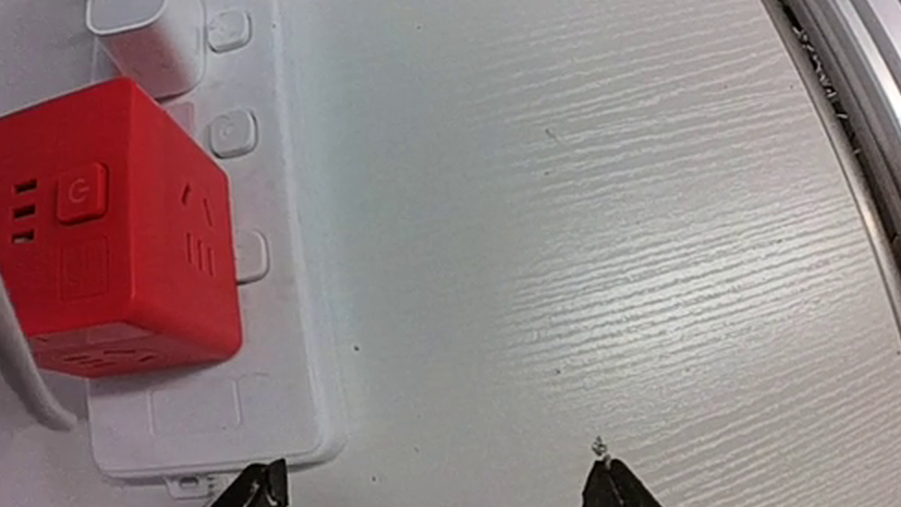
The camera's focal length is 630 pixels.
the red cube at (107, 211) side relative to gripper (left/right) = Left
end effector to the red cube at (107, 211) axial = 0.044 metres
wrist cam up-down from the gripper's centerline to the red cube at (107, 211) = Up: 0.029 metres
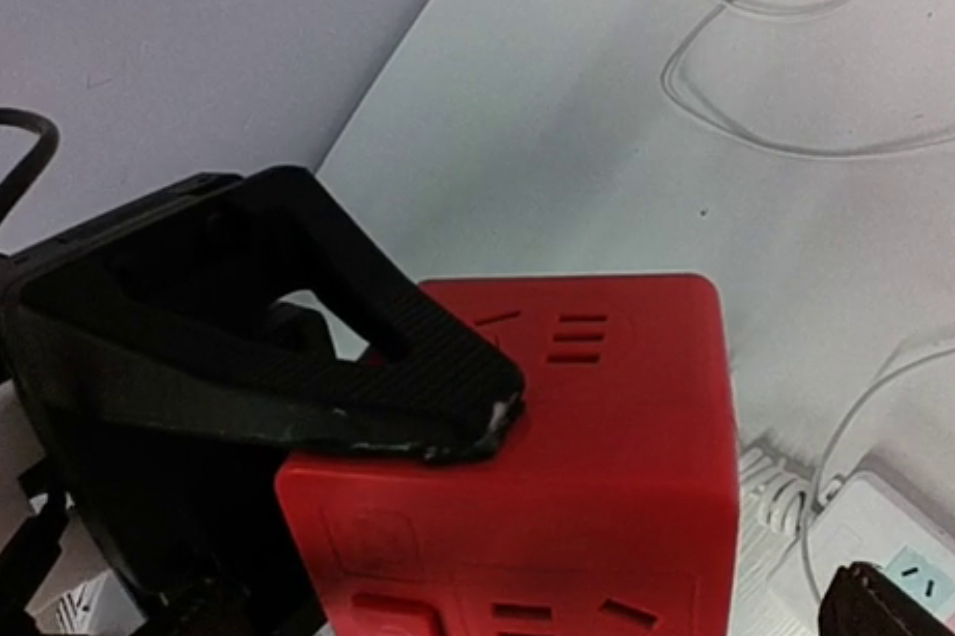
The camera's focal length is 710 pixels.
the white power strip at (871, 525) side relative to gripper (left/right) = Right
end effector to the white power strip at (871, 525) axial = 0.151 metres
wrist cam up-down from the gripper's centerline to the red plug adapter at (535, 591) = Up: 0.015 metres
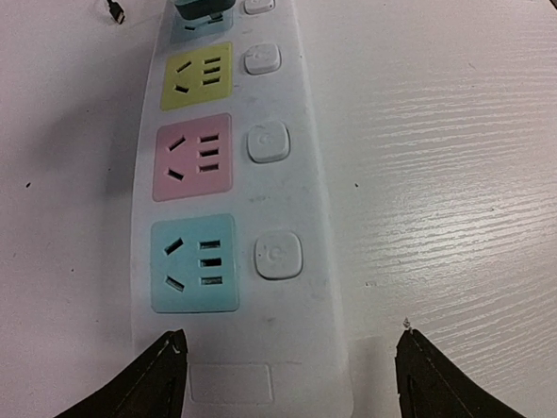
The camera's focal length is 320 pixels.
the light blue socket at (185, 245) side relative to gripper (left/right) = Left
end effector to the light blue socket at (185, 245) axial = 0.028 metres
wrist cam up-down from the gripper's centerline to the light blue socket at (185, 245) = Up: 0.022 metres
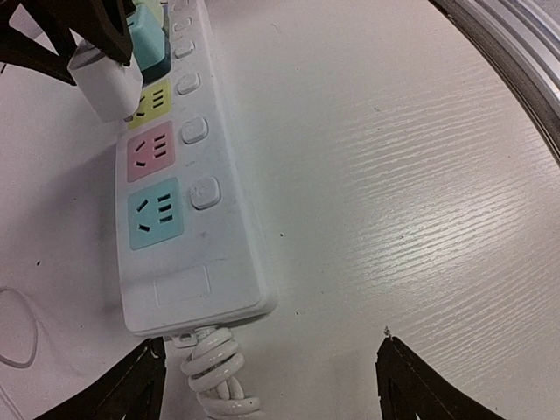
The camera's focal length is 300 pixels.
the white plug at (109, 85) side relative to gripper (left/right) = Left
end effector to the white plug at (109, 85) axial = 0.083 metres
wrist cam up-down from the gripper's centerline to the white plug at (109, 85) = Up: 0.088 metres
